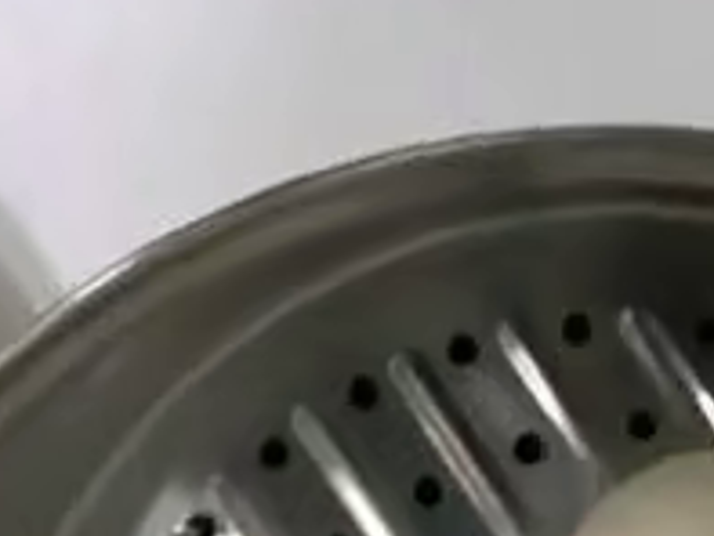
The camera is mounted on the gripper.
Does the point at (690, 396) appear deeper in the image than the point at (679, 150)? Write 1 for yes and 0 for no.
1
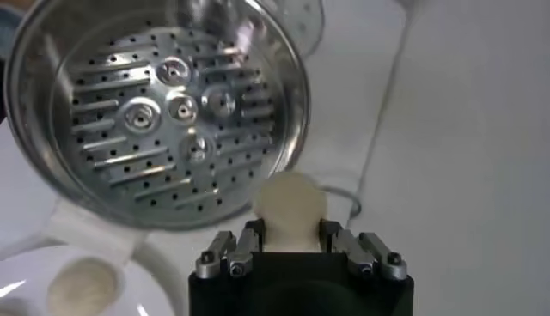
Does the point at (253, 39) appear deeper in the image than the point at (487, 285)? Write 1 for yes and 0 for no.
0
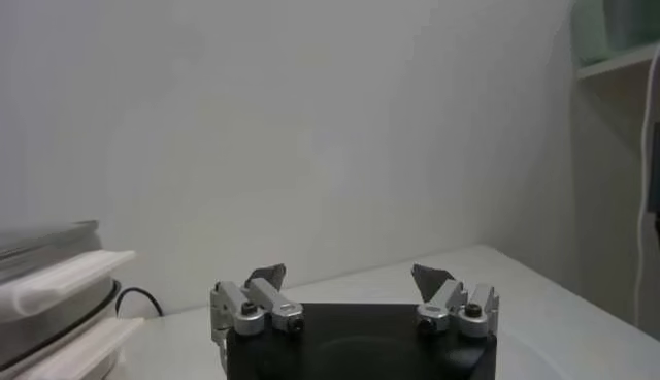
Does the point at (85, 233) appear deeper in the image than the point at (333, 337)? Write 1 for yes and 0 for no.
1
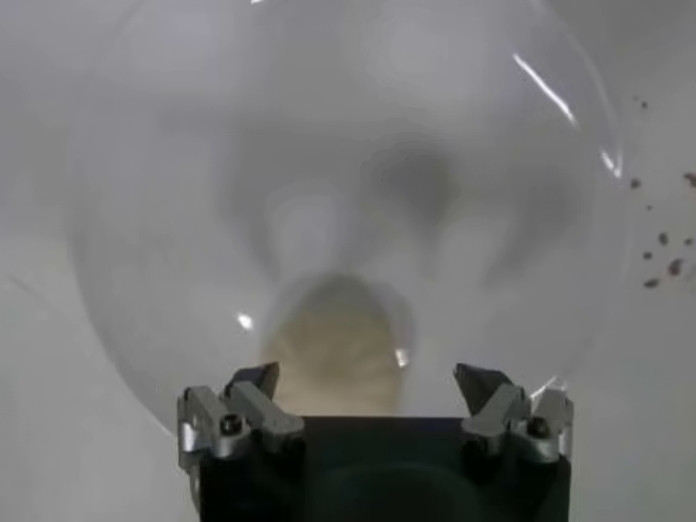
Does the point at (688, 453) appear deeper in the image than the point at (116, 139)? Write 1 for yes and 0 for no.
1
